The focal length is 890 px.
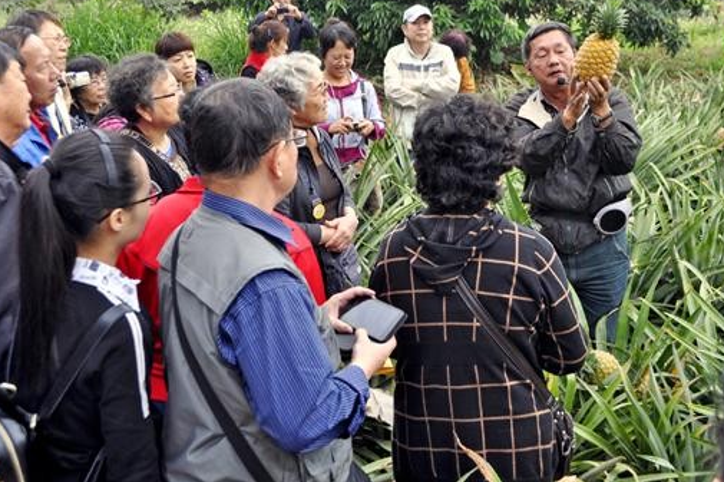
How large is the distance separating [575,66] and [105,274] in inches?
76.5

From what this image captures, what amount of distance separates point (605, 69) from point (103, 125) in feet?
6.42

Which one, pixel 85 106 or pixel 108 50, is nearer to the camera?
pixel 85 106

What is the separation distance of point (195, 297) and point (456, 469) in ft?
3.04

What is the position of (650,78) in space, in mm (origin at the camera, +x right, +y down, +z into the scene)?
(2710, -1530, 8333)

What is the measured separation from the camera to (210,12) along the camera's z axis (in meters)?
11.7

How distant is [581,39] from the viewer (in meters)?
10.9

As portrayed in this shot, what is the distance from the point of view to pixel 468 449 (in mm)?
2386

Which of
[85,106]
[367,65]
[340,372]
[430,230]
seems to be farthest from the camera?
[367,65]

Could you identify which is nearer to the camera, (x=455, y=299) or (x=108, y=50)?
(x=455, y=299)

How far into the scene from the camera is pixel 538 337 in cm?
245

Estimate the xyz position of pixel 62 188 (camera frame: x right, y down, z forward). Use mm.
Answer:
(-685, -120, 2034)

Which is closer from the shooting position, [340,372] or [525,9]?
[340,372]

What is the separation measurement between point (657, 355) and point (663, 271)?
92 centimetres

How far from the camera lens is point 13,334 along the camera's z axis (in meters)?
1.99

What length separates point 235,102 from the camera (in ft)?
6.86

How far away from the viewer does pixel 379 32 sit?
416 inches

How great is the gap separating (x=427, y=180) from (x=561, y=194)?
129cm

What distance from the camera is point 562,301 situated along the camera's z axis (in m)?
2.37

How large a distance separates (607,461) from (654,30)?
9.79m

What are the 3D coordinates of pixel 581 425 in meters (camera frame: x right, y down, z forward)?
(0.78, 0.65, 3.14)

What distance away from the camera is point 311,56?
10.8 feet

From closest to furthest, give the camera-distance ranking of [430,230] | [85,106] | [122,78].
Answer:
[430,230]
[122,78]
[85,106]
